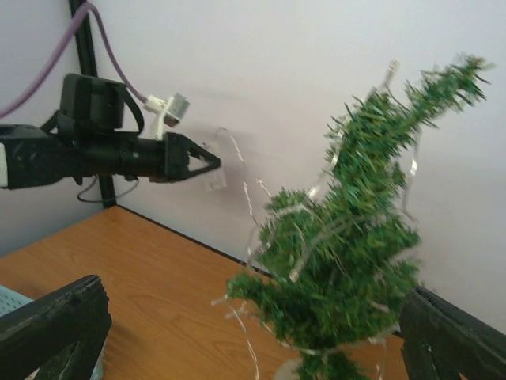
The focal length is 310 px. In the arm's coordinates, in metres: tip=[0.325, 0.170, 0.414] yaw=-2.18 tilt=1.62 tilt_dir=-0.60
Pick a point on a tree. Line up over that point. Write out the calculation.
Tree: at (346, 237)
Where the gripper would land: below the picture
Gap right in the picture ~ 0.087 m
Gap up in the picture ~ 0.161 m
Picture right, in the arm's axes = (cos(yaw), sin(yaw)) = (cos(-2.18), sin(-2.18)) = (-0.572, -0.820)
Picture up, in the arm's axes = (-sin(yaw), cos(yaw)) = (0.820, -0.572)
Move = gap right * picture right + gap up * picture up = 0.087 * (-0.572, -0.820) + 0.161 * (0.820, -0.572) = (0.082, -0.163) m
New position = tip + move = (0.325, 0.170) + (0.082, -0.163) = (0.407, 0.007) m
Distance to move = sqrt(0.082**2 + (-0.163)**2) = 0.182 m
Lined up before moving (within 0.02 m)? 0.182 >= 0.02, so no
